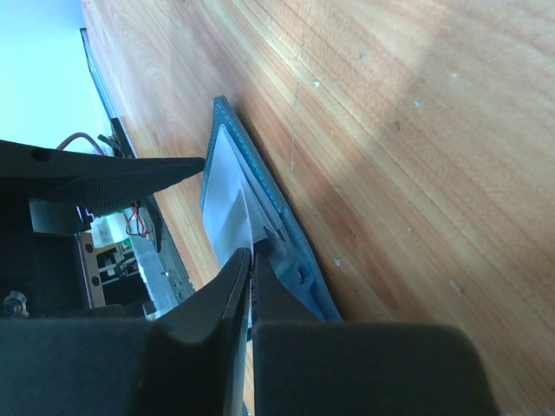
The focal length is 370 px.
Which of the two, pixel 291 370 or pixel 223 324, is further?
pixel 223 324

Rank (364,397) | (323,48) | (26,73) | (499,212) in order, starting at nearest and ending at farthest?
(364,397) → (499,212) → (323,48) → (26,73)

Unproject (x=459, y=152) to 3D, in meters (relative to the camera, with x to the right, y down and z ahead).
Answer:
(0.036, -0.011, 0.074)

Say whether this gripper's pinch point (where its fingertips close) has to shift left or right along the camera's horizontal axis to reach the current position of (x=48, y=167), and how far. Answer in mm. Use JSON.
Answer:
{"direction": "left", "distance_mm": 95}

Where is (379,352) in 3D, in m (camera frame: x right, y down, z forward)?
(0.009, 0.012, 0.032)

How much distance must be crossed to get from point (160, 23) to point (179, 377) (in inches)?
8.89

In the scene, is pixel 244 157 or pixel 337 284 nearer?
pixel 337 284

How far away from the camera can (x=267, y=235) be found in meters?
0.145

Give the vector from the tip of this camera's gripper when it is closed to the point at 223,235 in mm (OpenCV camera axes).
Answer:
(-18, -5, 44)

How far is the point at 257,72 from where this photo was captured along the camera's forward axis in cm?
13.4

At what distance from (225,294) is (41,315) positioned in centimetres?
14.1

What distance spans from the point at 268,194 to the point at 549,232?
93 millimetres

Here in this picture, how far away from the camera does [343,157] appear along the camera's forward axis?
0.106 metres

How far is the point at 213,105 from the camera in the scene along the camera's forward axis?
0.547 ft

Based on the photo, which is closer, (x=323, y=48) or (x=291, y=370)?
(x=291, y=370)

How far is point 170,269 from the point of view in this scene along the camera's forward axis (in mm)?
451

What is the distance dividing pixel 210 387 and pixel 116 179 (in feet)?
0.508

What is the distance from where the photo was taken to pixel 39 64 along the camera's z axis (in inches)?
24.15

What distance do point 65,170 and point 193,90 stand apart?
0.077m

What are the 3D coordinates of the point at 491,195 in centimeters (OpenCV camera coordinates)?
(4.0, -0.2, 7.1)

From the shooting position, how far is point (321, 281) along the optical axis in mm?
130

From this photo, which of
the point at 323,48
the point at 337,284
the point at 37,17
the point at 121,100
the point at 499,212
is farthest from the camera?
the point at 37,17

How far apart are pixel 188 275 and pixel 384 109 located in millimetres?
327

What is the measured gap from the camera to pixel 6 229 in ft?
0.543

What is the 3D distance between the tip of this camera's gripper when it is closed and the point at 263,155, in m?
0.040

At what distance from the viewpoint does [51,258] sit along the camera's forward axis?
0.657 ft

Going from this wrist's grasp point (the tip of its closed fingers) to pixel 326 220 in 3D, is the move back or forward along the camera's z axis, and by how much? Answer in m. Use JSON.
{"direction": "back", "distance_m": 0.026}
